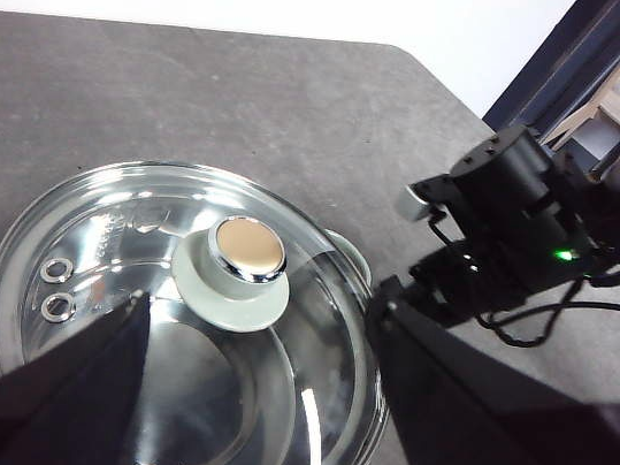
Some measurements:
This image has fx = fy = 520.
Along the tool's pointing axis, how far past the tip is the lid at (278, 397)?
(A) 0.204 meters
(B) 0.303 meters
A
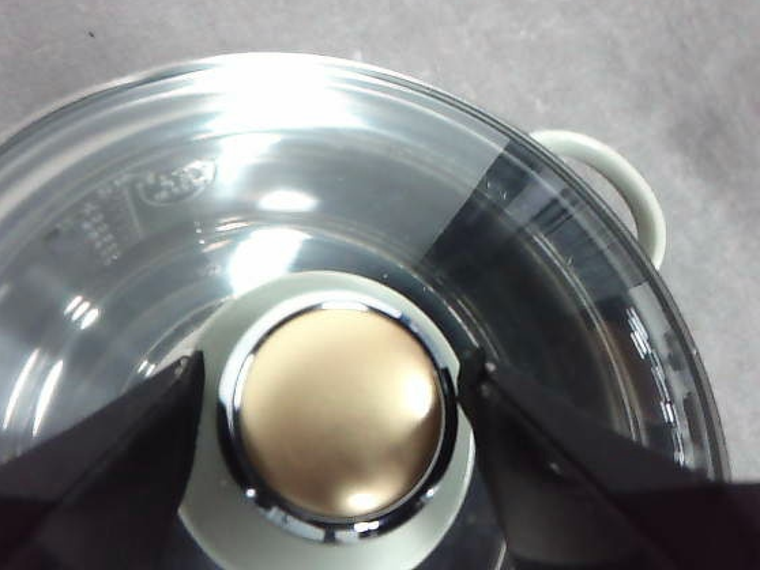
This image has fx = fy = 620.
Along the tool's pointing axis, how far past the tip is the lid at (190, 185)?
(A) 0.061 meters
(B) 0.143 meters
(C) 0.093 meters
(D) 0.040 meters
C
